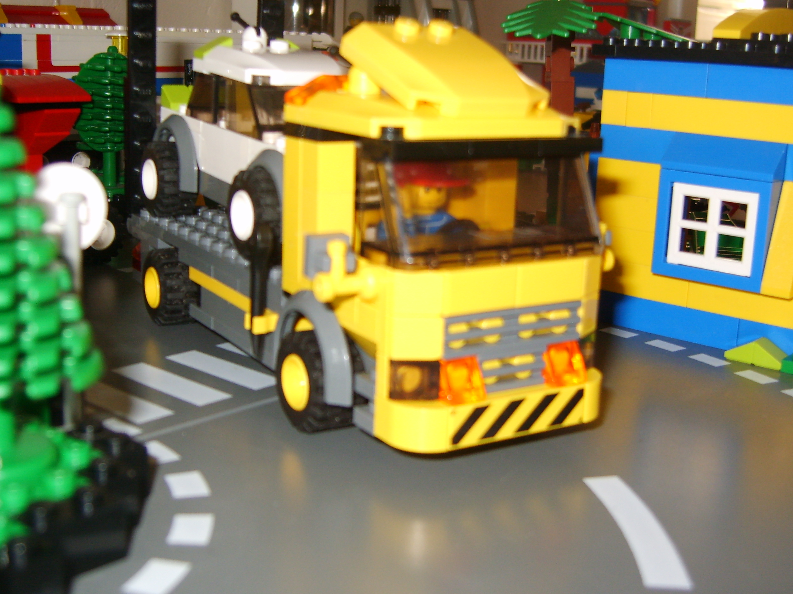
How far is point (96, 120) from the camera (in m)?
0.388
